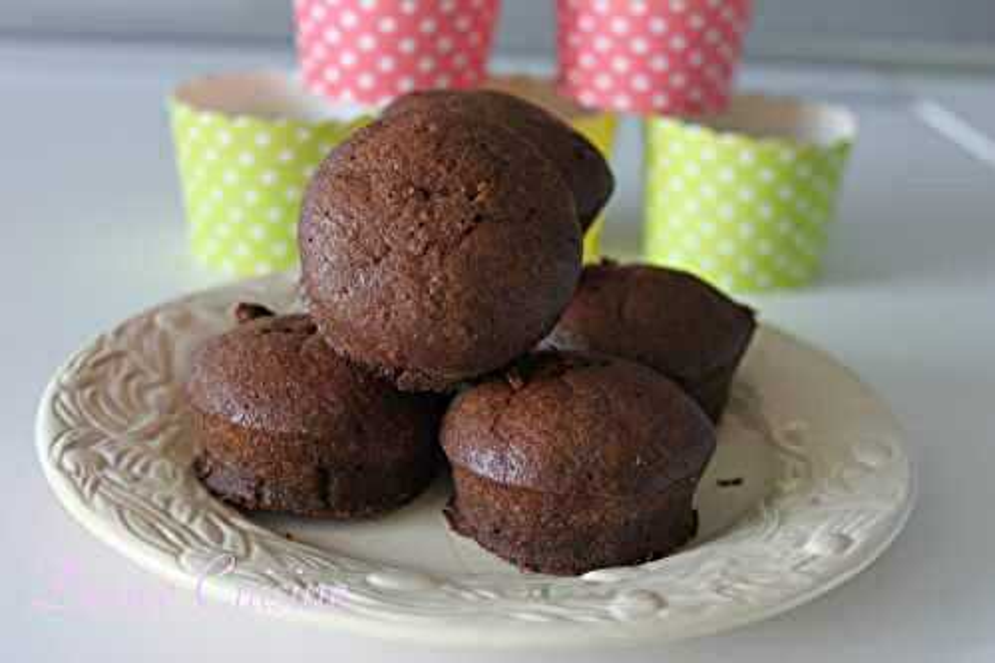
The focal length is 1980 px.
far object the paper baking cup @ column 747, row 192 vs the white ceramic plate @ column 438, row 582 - The paper baking cup.
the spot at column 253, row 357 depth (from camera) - 48.4 centimetres.
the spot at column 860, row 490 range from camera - 47.5 centimetres.
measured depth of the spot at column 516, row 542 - 46.4 centimetres.
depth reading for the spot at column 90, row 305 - 61.7 centimetres.
